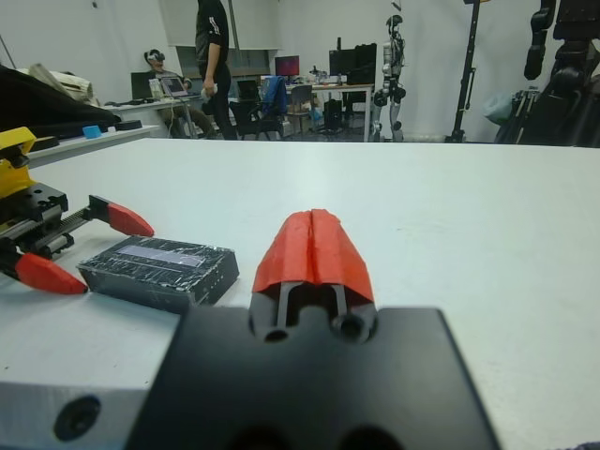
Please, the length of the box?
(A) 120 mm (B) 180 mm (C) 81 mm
(A)
